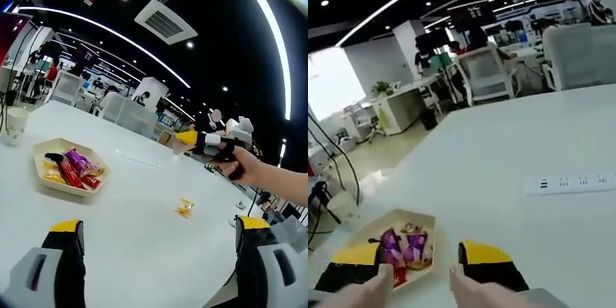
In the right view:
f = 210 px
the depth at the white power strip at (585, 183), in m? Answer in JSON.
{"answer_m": 0.351}
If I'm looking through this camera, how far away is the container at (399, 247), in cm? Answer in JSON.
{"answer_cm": 32.1}
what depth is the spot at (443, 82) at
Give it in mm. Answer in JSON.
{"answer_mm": 4076}
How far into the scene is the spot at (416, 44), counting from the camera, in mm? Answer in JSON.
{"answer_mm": 3449}
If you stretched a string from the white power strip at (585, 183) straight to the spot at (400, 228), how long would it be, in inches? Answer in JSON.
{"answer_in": 15.2}
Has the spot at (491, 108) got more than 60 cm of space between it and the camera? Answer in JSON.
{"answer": true}
